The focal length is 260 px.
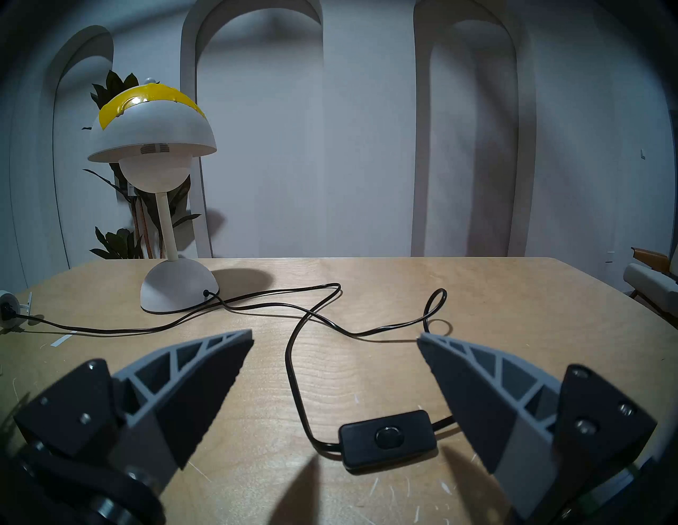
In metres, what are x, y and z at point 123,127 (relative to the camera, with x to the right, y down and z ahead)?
(-0.236, -0.148, 0.241)

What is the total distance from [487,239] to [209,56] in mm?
2221

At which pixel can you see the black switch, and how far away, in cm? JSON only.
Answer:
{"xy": [387, 438], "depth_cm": 14.9}

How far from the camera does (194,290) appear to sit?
36.0cm

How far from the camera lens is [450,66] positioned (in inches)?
57.74

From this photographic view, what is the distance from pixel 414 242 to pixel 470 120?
2.932 ft

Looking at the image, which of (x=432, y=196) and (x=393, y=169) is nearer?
(x=393, y=169)

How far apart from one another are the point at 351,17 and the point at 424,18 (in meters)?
0.568

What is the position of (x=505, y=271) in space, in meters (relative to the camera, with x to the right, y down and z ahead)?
(0.330, 0.020, 0.471)

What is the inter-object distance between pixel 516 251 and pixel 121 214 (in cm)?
260.5

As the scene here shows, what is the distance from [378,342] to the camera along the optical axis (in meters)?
0.276

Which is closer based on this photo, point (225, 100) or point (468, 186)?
point (225, 100)

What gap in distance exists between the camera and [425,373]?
227 millimetres

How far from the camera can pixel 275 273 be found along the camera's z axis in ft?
1.596

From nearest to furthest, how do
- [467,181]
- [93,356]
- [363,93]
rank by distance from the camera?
[93,356]
[363,93]
[467,181]

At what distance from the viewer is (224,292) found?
40.9 centimetres

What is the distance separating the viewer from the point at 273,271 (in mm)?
492

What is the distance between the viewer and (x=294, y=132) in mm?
1521
